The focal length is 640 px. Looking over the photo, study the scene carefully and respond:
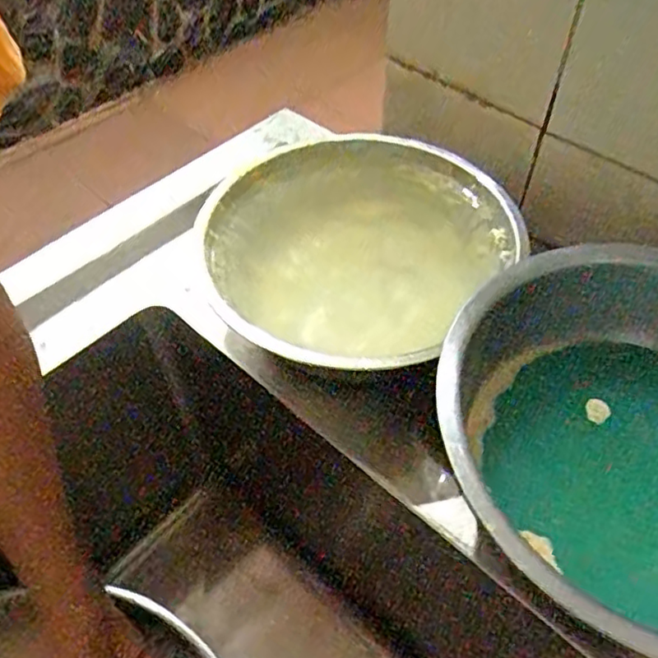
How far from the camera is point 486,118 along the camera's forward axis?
1.472 feet

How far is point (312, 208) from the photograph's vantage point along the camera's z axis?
47.8 cm

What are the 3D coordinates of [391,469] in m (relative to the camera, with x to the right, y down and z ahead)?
(0.041, 0.091, 0.414)

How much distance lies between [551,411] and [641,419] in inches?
2.21

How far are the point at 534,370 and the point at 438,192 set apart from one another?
5.69 inches

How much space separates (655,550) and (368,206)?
0.314 metres

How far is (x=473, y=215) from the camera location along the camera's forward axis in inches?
17.33

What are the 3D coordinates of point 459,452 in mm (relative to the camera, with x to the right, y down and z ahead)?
(61, 58, 298)

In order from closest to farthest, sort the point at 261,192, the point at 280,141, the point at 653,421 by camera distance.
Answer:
the point at 653,421 < the point at 261,192 < the point at 280,141

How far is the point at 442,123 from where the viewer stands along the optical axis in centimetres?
52.0

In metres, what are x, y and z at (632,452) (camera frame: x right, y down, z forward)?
(0.206, 0.084, 0.431)

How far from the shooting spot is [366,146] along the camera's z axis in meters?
0.488

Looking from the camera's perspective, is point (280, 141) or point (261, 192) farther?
point (280, 141)

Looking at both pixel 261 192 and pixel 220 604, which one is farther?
pixel 220 604

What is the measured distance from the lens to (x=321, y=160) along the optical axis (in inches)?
19.39

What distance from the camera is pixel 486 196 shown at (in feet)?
1.465

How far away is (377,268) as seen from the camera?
45.4 centimetres

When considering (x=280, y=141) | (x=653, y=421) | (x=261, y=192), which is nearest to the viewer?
(x=653, y=421)

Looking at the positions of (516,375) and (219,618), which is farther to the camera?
(219,618)

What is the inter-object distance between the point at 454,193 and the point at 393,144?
60mm

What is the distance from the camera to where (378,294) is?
0.437 meters

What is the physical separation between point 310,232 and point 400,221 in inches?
2.61

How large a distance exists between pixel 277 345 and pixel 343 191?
0.170 m
